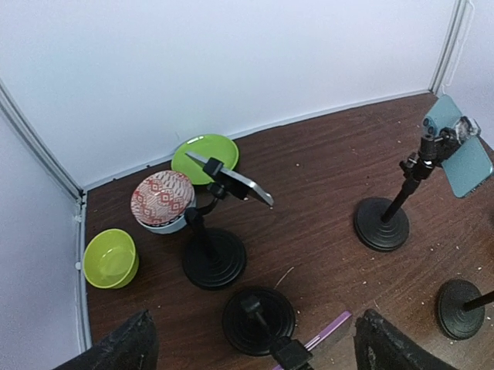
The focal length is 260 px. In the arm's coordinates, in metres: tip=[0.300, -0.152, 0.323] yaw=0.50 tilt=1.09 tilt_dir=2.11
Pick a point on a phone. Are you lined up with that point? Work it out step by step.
Phone: pixel (467, 169)
Going straight down, the gripper lands at: (270, 356)
Gap right in the picture: about 0.267 m
Gap up in the picture: about 0.169 m
Picture right, in the arm's axes = (cos(yaw), sin(yaw)) = (cos(0.50), sin(0.50)) = (0.878, 0.479)
Picture up, in the arm's axes = (-sin(yaw), cos(yaw)) = (-0.479, 0.878)
Move = gap right * picture right + gap up * picture up = 0.267 * (0.878, 0.479) + 0.169 * (-0.479, 0.878) = (0.153, 0.276) m
Goal = tip + move = (0.300, -0.152) + (0.153, 0.276) = (0.453, 0.124) m
Distance to move = sqrt(0.153^2 + 0.276^2) = 0.316 m
Lined up (within 0.02 m)? 0.316 >= 0.02, so no
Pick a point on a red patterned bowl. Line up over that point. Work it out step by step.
Red patterned bowl: pixel (164, 196)
Going straight down, the gripper lands at: (270, 356)
Gap right in the picture: about -0.199 m
Gap up in the picture: about 0.278 m
Picture right, in the arm's axes = (cos(yaw), sin(yaw)) = (cos(0.50), sin(0.50)) = (0.878, 0.479)
Picture up, in the arm's axes = (-sin(yaw), cos(yaw)) = (-0.479, 0.878)
Move = gap right * picture right + gap up * picture up = -0.199 * (0.878, 0.479) + 0.278 * (-0.479, 0.878) = (-0.308, 0.149) m
Goal = tip + move = (0.300, -0.152) + (-0.308, 0.149) = (-0.008, -0.003) m
Distance to move = sqrt((-0.308)^2 + 0.149^2) = 0.342 m
Lined up before the move (within 0.02 m)? 0.342 >= 0.02, so no
